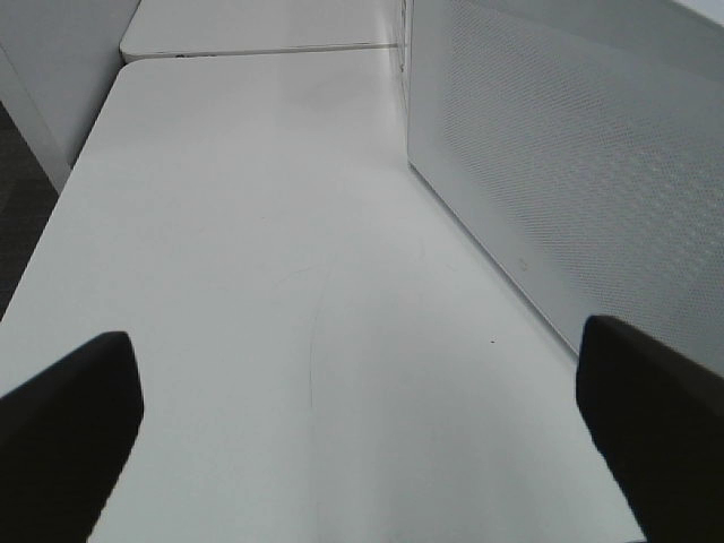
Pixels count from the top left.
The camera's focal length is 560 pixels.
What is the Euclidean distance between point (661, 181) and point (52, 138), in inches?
approx 21.3 inches

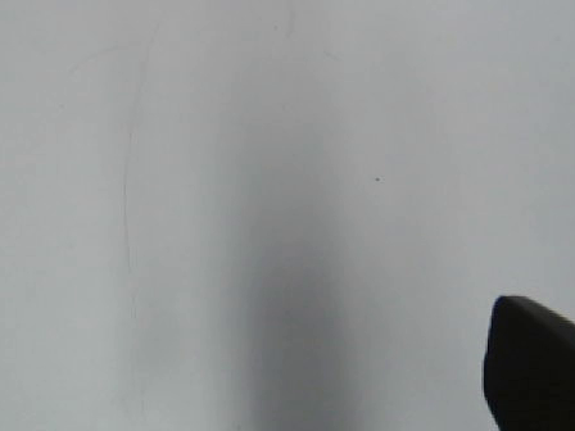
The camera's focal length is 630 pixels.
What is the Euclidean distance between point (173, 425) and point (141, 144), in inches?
approx 5.4 inches

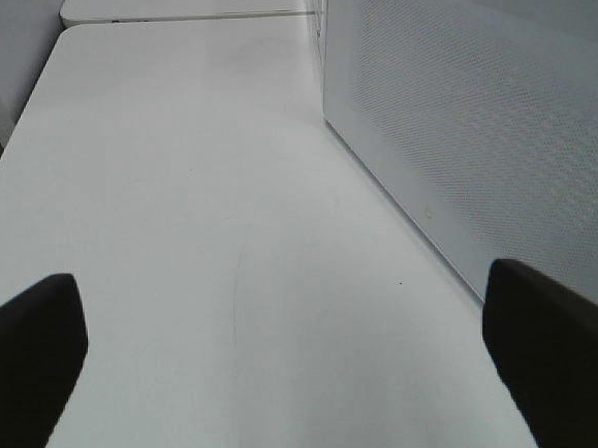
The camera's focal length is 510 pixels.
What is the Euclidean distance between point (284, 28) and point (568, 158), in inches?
approx 18.9 inches

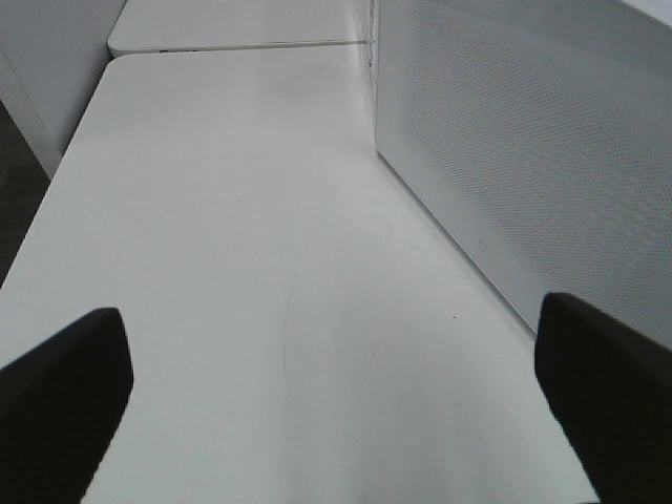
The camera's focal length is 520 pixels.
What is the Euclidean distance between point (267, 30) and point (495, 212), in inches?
approx 19.0 inches

